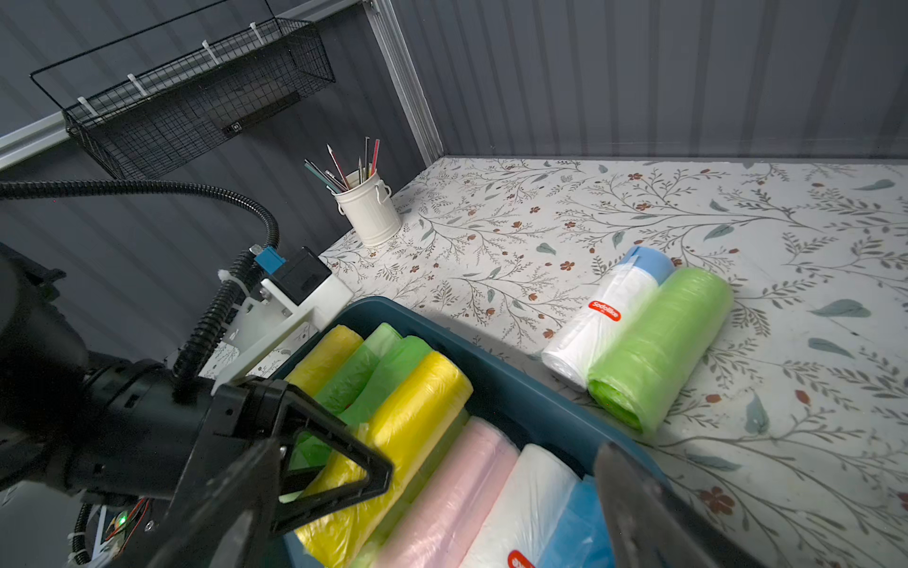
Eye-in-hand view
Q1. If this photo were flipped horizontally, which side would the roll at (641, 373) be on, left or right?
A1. left

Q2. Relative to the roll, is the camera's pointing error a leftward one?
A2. yes

